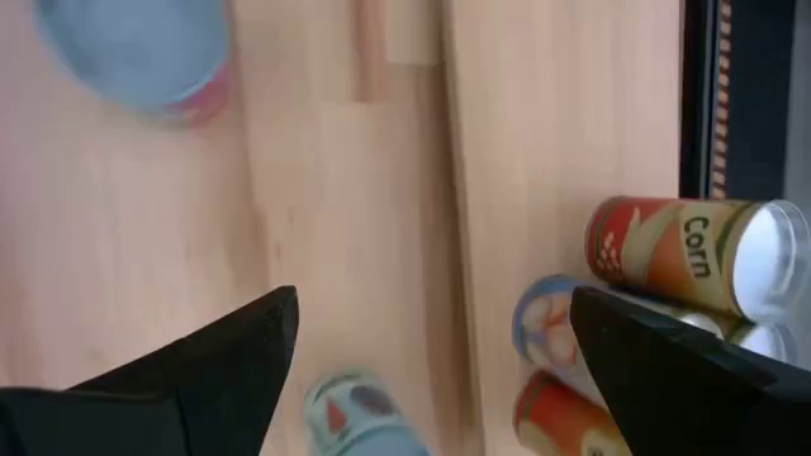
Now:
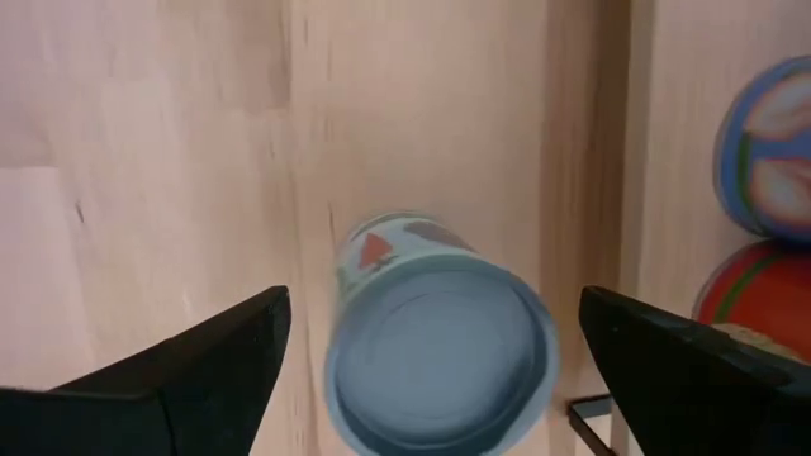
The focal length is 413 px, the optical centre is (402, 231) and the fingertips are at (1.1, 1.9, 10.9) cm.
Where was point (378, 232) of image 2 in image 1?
[334, 399]
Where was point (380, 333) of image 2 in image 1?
out of view
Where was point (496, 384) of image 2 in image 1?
out of view
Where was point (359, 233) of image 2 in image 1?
[320, 392]
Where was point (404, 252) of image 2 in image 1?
[355, 424]
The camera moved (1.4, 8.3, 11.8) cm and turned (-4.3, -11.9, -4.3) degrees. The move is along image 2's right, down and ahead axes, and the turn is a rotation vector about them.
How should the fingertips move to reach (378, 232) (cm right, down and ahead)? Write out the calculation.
In image 1: (334, 399)
Lens distortion: small
Without the rotation = (334, 399) rotated by (4.3, 11.9, 4.3) degrees = (410, 359)
Disparity in y = 359 − 232 = 127 px
Pixels from centre = 359 − 231 = 128 px
Depth = (focal length × move down − pixels from centre × move ahead) ÷ disparity = (413 × 8.3 − 128 × 11.8) ÷ 127 = (3427.9 − 1510.4) ÷ 127 = 1917.5 ÷ 127 = 15.1 cm
Right of the camera = (x − centre x) × depth ÷ focal length = (378 − 402) × 15.1 ÷ 413 = -0.9 cm
Down from the camera = (y − centre y) × depth ÷ focal length = (232 − 231) × 15.1 ÷ 413 = 0.0 cm
From the fingertips = (right, down, depth) − fingertips = (-0.9, 0.0, 15.1) − (1.1, 1.9, 10.9) = (-2.0, -1.9, 4.2) cm
Is that point where the fingertips would close? no
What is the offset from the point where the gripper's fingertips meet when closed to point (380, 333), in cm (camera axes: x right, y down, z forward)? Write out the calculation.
In image 1: out of view, so can't triangulate
Depth by eye ≈ 10.5 cm
Right of the camera = (x − centre x) × depth ÷ focal length = (380 − 402) × 10.5 ÷ 413 = -0.6 cm
Down from the camera = (y − centre y) × depth ÷ focal length = (333 − 231) × 10.5 ÷ 413 = 2.6 cm
From the fingertips = (right, down, depth) − fingertips = (-0.6, 2.6, 10.5) − (1.1, 1.9, 10.9) = (-1.7, 0.7, -0.4) cm
Is that point where the fingertips would close? yes
